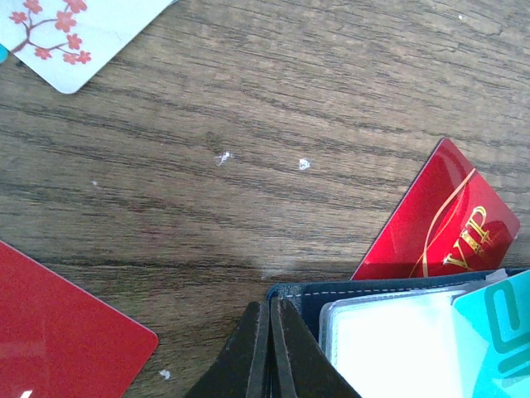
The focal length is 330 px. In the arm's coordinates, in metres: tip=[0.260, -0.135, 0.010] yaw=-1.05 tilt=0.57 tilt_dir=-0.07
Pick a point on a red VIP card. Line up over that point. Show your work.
Red VIP card: pixel (451, 225)
Going straight down, the gripper lands at: (266, 316)
Gap right in the picture ≈ 0.074 m
Gap up in the picture ≈ 0.026 m
Picture right, in the arm's axes = (cos(yaw), sin(yaw)) = (cos(-1.05), sin(-1.05)) = (0.498, -0.867)
Picture up, in the arm's axes = (-sin(yaw), cos(yaw)) = (0.867, 0.498)
Move = gap right × picture right + gap up × picture up = 0.074 × (0.498, -0.867) + 0.026 × (0.867, 0.498) = (0.059, -0.051) m
Goal = tip + move = (0.260, -0.135) + (0.059, -0.051) = (0.319, -0.186) m
Distance to move = √(0.059² + (-0.051)²) = 0.078 m
Lined up already (within 0.02 m)? 0.078 ≥ 0.02, so no
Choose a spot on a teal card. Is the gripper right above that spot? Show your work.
Teal card: pixel (492, 315)
Going straight down, the gripper lands at: (266, 316)
Gap right in the picture ≈ 0.077 m
Gap up in the picture ≈ -0.005 m
Picture right, in the arm's axes = (cos(yaw), sin(yaw)) = (cos(-1.05), sin(-1.05)) = (0.498, -0.867)
Picture up, in the arm's axes = (-sin(yaw), cos(yaw)) = (0.867, 0.498)
Move = gap right × picture right + gap up × picture up = 0.077 × (0.498, -0.867) + (-0.005) × (0.867, 0.498) = (0.034, -0.069) m
Goal = tip + move = (0.260, -0.135) + (0.034, -0.069) = (0.294, -0.204) m
Distance to move = √(0.034² + (-0.069)²) = 0.077 m
Lined up (within 0.02 m)? 0.077 ≥ 0.02, so no
